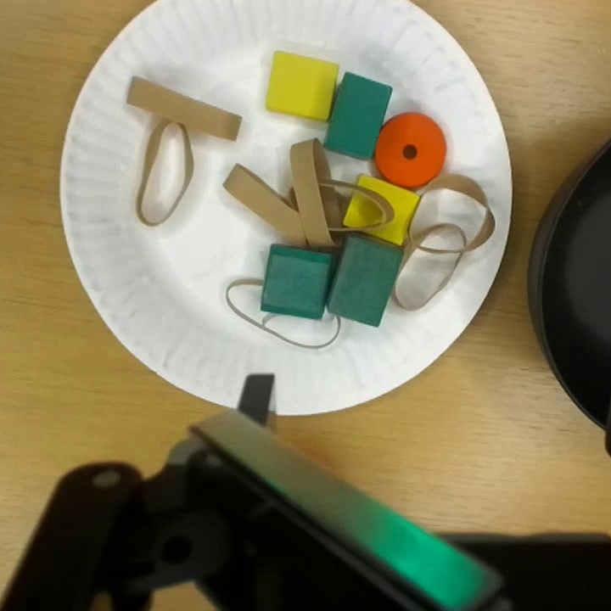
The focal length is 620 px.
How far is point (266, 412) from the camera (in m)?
0.132
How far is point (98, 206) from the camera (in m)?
0.318
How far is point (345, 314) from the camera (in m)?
0.309
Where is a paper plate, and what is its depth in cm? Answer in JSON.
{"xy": [157, 272], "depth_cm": 33.4}
